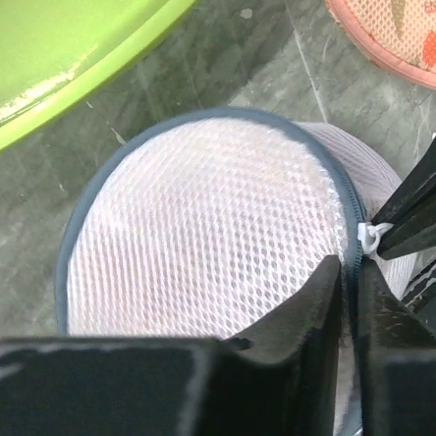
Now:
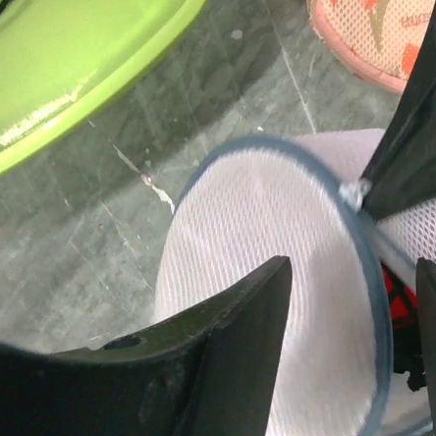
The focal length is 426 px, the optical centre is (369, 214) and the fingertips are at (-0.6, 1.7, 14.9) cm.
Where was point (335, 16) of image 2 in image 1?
out of view
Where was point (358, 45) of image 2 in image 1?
[377, 30]
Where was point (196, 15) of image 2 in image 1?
out of view
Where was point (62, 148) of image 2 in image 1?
[57, 130]
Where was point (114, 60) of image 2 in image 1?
[113, 37]
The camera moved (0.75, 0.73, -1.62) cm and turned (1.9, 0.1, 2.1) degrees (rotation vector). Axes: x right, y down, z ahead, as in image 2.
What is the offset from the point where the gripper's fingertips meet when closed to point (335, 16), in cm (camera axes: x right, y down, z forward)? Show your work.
In image 1: out of view, so can't triangulate
Depth by eye ≈ 26.1 cm
Right of the camera ≈ -2.1 cm
Down from the camera ≈ -12.3 cm
From the fingertips = (right, down, depth) − fingertips = (-2.1, -12.3, 26.1) − (-0.6, 1.7, 14.9) = (-1.5, -14.0, 11.2) cm
Would the fingertips close on that exact spot? no
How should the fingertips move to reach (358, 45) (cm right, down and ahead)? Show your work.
In image 1: (377, 30)
Lens distortion: small, but there's too little parallax to triangulate reliably
Depth by eye ≈ 27.0 cm
Right of the camera = (x − centre x) × depth ÷ focal length = (358 − 369) × 27.0 ÷ 426 = -0.7 cm
Down from the camera = (y − centre y) × depth ÷ focal length = (45 − 214) × 27.0 ÷ 426 = -10.7 cm
From the fingertips = (right, down, depth) − fingertips = (-0.7, -10.7, 27.0) − (-0.6, 1.7, 14.9) = (-0.1, -12.4, 12.1) cm
Would the fingertips close on that exact spot? no
